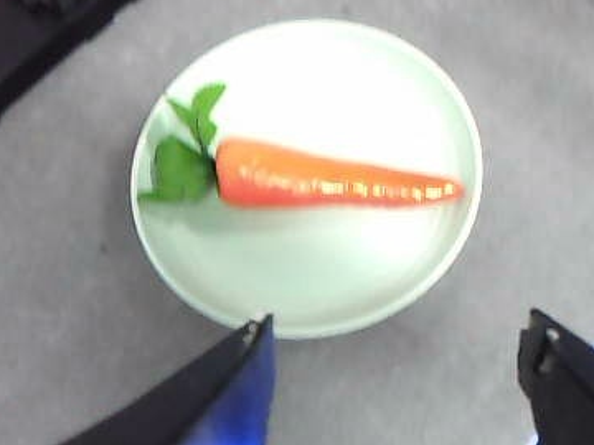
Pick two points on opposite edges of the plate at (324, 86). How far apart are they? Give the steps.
Actual span ≈ 19.9 cm
Edges: (306, 20), (306, 337)
Span in pixels = 337 - 20 = 317 px
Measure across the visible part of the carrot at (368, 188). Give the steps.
Actual span ≈ 13.9 cm
Edges: (215, 169), (456, 199)
Span in pixels = √((456 - 215)² + (199 - 169)²) = 243 px
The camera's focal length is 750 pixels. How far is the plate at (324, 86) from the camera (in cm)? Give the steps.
Distance = focal length × actual span / span in pixels = 750 × 19.9 / 317 = 47.1 cm
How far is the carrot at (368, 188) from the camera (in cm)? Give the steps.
Distance = focal length × actual span / span in pixels = 750 × 13.9 / 243 = 42.9 cm
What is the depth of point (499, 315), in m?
0.421
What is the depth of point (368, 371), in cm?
40.9
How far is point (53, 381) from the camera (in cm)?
40.9
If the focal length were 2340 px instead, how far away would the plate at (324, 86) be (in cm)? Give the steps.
Distance = focal length × actual span / span in pixels = 2340 × 19.9 / 317 = 146.9 cm
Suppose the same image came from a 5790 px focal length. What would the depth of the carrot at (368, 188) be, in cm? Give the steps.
Distance = focal length × actual span / span in pixels = 5790 × 13.9 / 243 = 331.2 cm
